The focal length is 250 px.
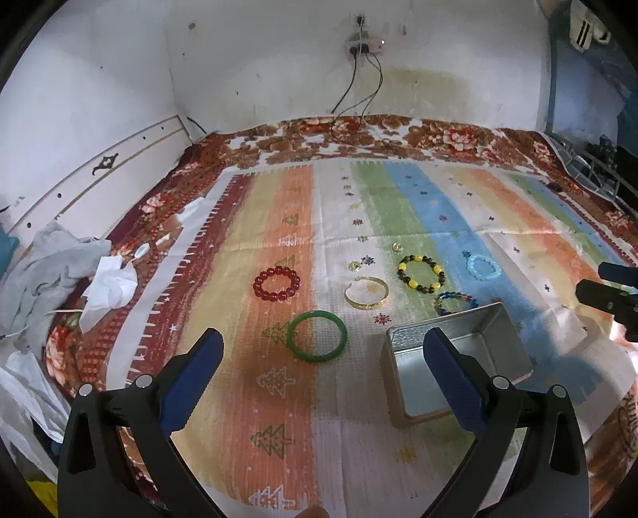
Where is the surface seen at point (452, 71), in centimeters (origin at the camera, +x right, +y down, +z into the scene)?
(64.8, -96.5, 81.5)

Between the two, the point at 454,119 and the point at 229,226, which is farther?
the point at 454,119

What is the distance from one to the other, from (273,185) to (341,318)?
477 mm

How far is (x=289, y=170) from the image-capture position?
0.73 metres

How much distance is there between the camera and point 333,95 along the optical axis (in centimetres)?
97.9

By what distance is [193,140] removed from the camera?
1054 millimetres

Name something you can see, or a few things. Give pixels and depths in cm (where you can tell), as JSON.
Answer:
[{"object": "multicolour bead bracelet", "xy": [455, 301]}, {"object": "yellow-and-dark bead bracelet", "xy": [421, 273]}, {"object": "floral blanket", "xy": [359, 135], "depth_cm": 95.1}, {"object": "open metal tin", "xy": [413, 382], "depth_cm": 23.7}, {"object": "wall socket", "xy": [365, 39]}, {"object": "green bangle", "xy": [316, 336]}]

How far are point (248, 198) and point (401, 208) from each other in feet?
1.27

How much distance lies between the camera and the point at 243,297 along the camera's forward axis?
35.2 centimetres

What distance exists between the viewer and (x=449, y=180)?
64.3 cm

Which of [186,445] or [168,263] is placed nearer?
[186,445]

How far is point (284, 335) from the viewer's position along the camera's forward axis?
29.9cm

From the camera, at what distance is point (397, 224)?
0.48 m

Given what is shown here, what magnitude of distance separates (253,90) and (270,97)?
0.10 metres

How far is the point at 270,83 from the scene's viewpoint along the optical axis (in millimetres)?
937

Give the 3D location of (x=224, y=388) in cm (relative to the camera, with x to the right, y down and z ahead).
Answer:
(-11.3, 14.4, 23.8)

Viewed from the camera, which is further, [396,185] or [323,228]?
[396,185]

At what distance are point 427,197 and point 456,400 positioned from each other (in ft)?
1.87
